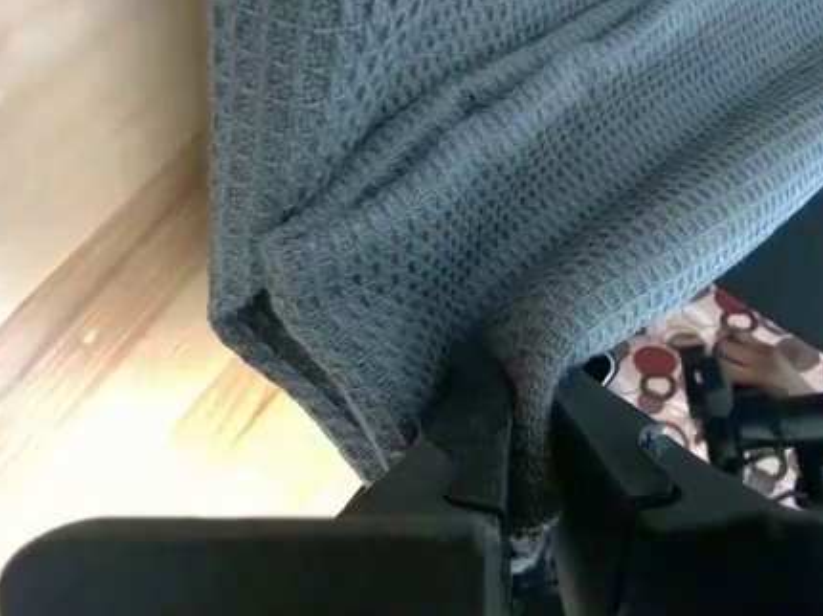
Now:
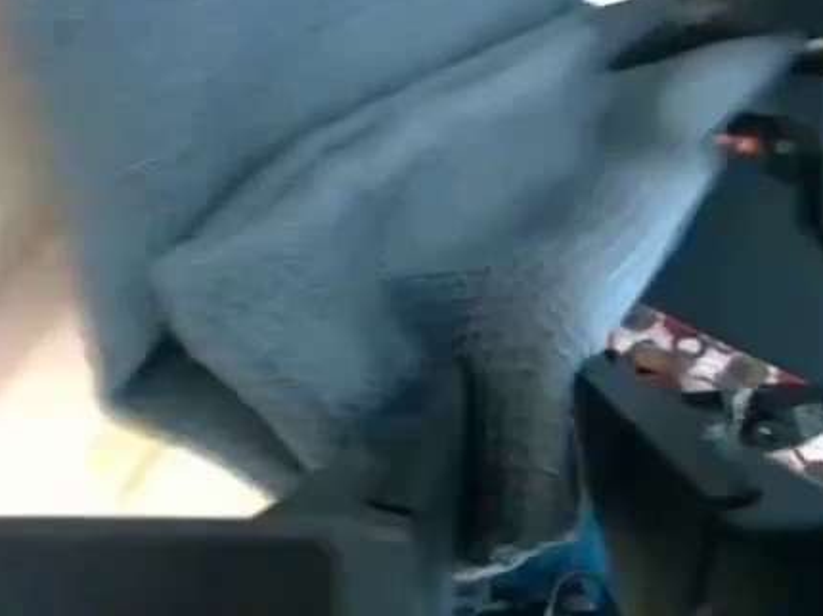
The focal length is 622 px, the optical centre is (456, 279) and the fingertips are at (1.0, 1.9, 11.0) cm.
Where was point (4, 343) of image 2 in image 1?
[159, 277]
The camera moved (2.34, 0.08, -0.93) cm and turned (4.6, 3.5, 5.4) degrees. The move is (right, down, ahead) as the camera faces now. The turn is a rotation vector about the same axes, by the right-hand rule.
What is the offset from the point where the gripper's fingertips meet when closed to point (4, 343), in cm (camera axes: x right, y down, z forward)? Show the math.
In image 1: (159, 277)
Lens distortion: small
Corrected for the turn = (159, 277) rotated by (-4.6, -3.5, -5.4) degrees = (113, 359)
Disparity in x = 113 - 4 = 109 px
Pixels from centre = 113 - 456 = -343 px
Depth = (focal length * move right - pixels from centre * move ahead) / disparity = (622 * 2.34 - (-343) * (-0.93)) / 109 = (1455.48 - 318.99) / 109 = 1136.49 / 109 = 10.4 cm
Right of the camera = (x - centre x) * depth / focal length = (4 - 456) * 10.4 / 622 = -7.6 cm
Down from the camera = (y - centre y) * depth / focal length = (343 - 279) * 10.4 / 622 = 1.1 cm
From the fingertips = (right, down, depth) - fingertips = (-7.6, 1.1, 10.4) - (1.0, 1.9, 11.0) = (-8.6, -0.8, -0.6) cm
Is that point where the fingertips would close? no
